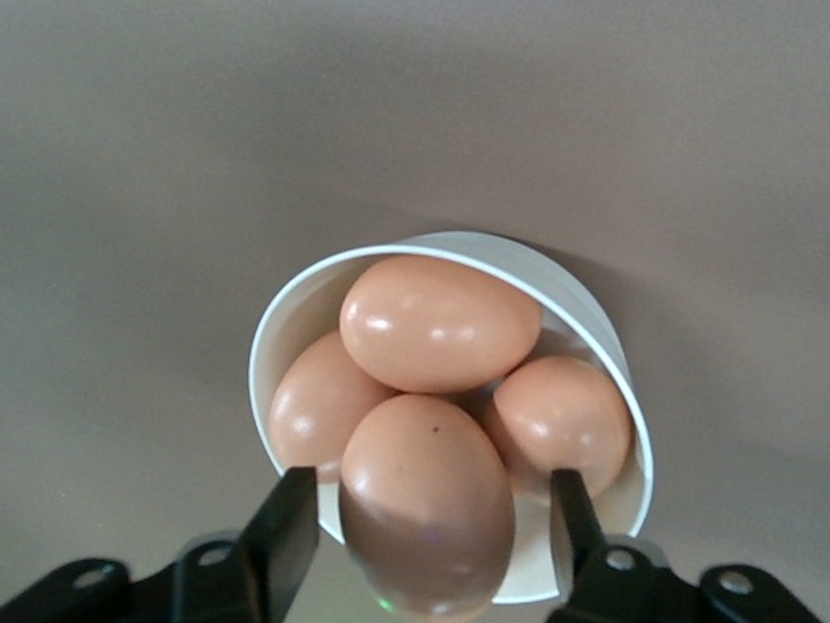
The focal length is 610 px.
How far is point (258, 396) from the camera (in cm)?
18.3
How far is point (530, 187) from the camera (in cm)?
17.8
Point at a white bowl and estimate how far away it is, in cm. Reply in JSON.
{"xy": [302, 313], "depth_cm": 18.3}
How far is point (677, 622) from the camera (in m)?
0.103
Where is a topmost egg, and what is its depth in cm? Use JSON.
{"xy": [429, 324], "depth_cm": 15.3}
